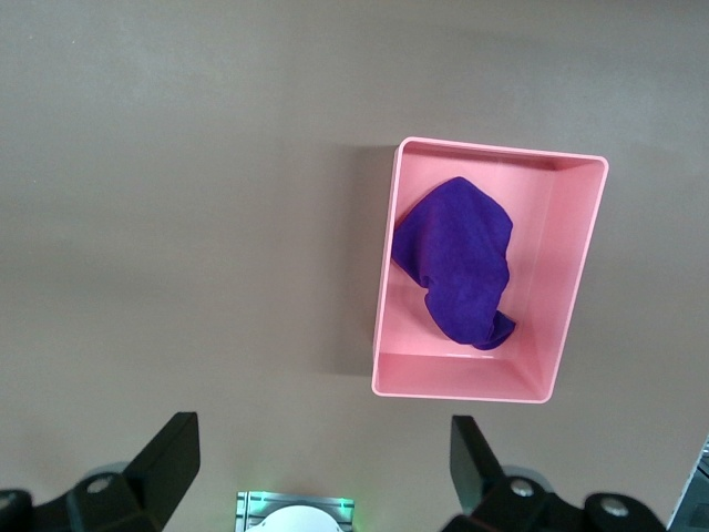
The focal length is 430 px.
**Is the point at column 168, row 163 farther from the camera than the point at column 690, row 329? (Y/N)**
N.

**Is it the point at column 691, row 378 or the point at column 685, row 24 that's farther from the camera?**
The point at column 691, row 378.

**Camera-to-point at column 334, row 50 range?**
523 millimetres.

